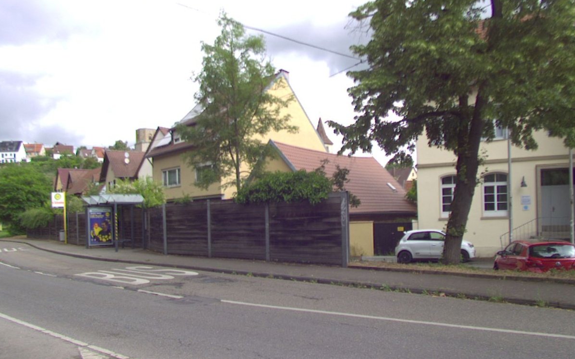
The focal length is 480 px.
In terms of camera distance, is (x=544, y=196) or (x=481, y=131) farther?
(x=544, y=196)

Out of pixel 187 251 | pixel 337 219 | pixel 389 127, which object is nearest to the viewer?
pixel 337 219

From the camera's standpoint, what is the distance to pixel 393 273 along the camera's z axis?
39.1ft

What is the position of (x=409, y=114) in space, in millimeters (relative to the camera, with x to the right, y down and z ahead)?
(3917, -2013, 15988)

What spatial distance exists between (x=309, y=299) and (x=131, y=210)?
17050 millimetres

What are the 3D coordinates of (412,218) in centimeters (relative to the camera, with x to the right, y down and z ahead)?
(799, 249, 3124)

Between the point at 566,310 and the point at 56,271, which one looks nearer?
the point at 566,310

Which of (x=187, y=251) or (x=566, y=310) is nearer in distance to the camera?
(x=566, y=310)

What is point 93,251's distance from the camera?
24202 millimetres

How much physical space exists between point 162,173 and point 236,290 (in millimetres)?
29419

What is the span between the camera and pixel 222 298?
31.9ft

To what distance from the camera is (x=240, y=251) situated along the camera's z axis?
53.0 feet

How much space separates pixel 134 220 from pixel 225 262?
1062 cm

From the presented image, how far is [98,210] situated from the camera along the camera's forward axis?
25.7m

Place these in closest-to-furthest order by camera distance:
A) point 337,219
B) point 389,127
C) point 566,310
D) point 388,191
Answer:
1. point 566,310
2. point 337,219
3. point 389,127
4. point 388,191

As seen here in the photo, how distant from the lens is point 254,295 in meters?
9.85

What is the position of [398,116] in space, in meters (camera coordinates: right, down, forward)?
(3.96, -2.18, 17.67)

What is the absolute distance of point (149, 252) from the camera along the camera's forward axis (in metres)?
21.7

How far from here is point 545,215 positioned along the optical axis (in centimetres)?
2407

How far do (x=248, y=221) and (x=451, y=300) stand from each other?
851 cm

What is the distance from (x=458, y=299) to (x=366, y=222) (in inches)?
692

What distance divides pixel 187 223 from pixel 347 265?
7.58 metres

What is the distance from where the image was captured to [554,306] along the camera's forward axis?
789 cm
